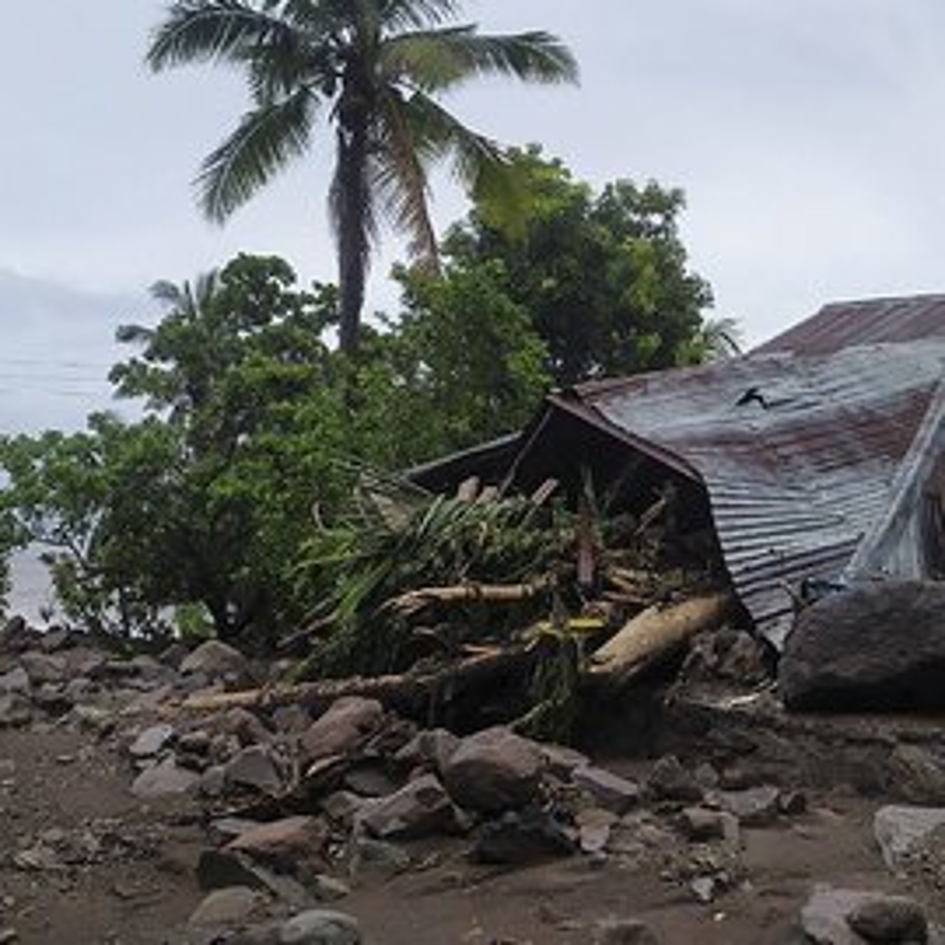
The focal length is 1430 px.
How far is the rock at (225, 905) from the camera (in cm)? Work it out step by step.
Opposite edges: (189, 917), (262, 902)
Actual span ≈ 30.7 cm
Span in pixels = sqrt((262 - 189)^2 + (917 - 902)^2) = 75 px
Distance from the camera = focal length * actual span / span in pixels = 1430 * 30.7 / 75 = 585.3 cm
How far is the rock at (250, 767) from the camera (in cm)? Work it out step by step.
Opposite edges: (224, 773), (284, 773)
Actual span ≈ 31.6 cm
Span in pixels = 284 - 224 = 60 px
Distance from the camera = focal length * actual span / span in pixels = 1430 * 31.6 / 60 = 753.1 cm
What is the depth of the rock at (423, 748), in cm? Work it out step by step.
Opposite edges: (394, 759), (460, 739)
Actual span ≈ 35.8 cm
Span in pixels = sqrt((460 - 394)^2 + (759 - 739)^2) = 69 px
Distance from the camera = focal length * actual span / span in pixels = 1430 * 35.8 / 69 = 741.9 cm
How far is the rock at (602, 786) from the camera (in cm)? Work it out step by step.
Opposite edges: (570, 772), (638, 803)
Actual span ≈ 34.9 cm
Span in pixels = sqrt((638 - 570)^2 + (803 - 772)^2) = 75 px
Distance from the camera = focal length * actual span / span in pixels = 1430 * 34.9 / 75 = 665.4 cm
